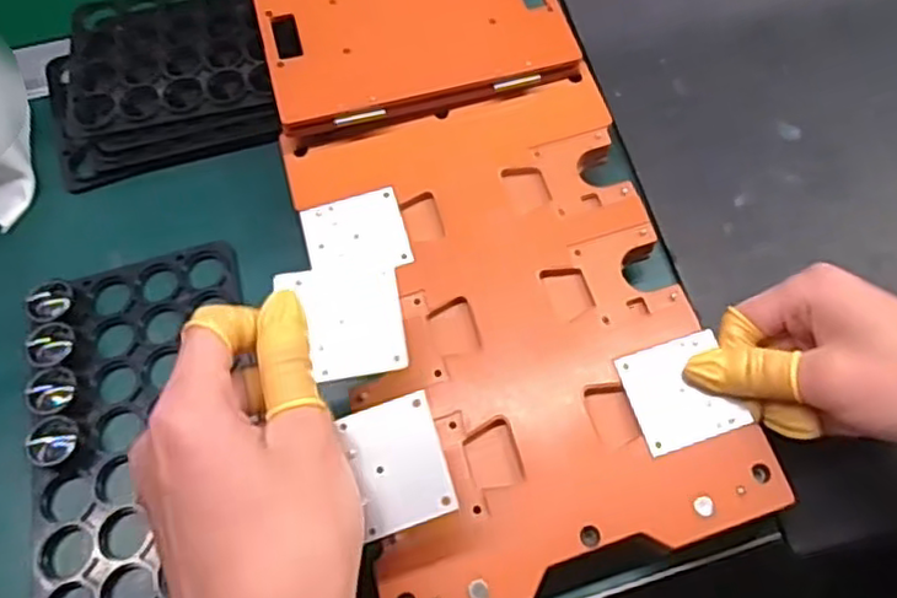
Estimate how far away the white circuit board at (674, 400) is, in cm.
33.5
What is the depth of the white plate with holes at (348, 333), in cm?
30.7
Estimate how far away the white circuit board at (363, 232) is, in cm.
37.3
